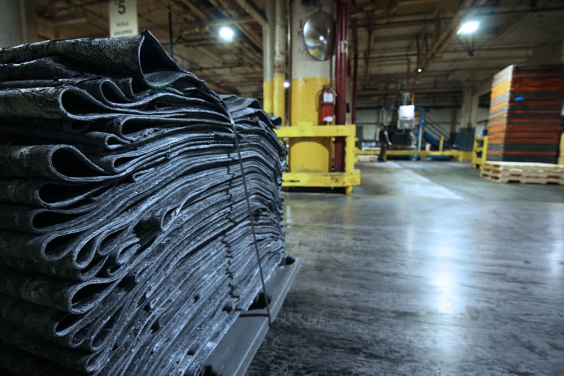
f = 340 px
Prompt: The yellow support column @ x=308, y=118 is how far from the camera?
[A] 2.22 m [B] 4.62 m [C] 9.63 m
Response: [B] 4.62 m

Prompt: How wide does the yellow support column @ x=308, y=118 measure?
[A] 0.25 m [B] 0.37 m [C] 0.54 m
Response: [C] 0.54 m

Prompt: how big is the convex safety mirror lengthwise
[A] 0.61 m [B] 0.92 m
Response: [A] 0.61 m

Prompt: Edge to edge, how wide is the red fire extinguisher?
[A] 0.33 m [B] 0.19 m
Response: [B] 0.19 m

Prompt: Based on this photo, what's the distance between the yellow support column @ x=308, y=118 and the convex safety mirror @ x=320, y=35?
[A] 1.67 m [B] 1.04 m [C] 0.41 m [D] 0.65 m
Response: [B] 1.04 m

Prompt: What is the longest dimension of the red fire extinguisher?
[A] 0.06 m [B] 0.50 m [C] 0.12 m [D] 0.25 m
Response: [B] 0.50 m

